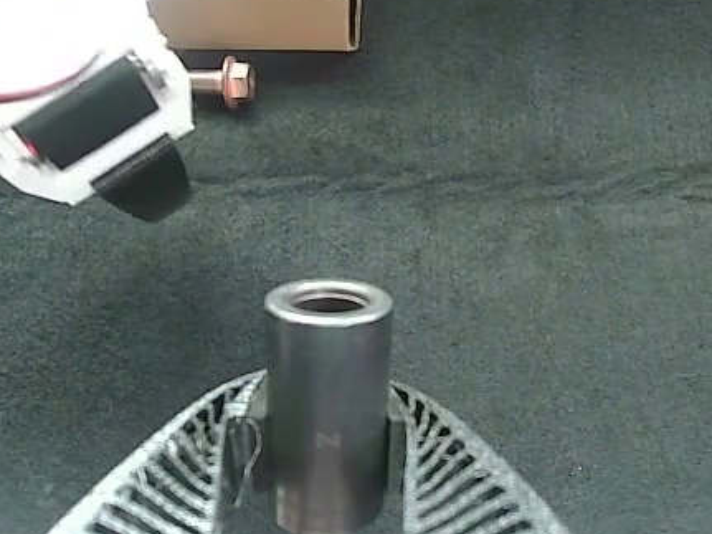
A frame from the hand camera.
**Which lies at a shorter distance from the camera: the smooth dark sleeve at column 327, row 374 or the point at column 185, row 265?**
the smooth dark sleeve at column 327, row 374

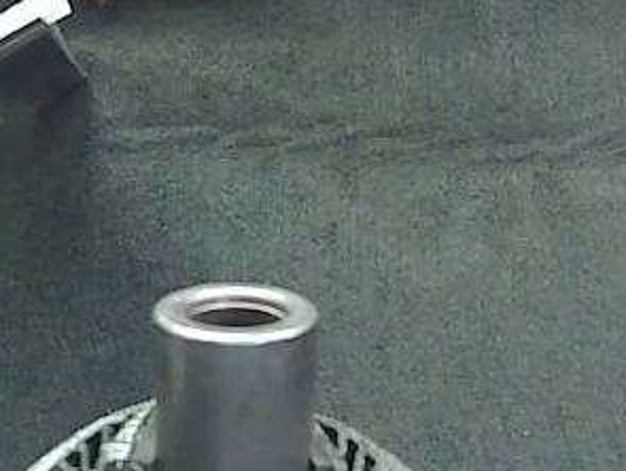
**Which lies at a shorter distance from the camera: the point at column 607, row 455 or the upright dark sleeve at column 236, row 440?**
the upright dark sleeve at column 236, row 440

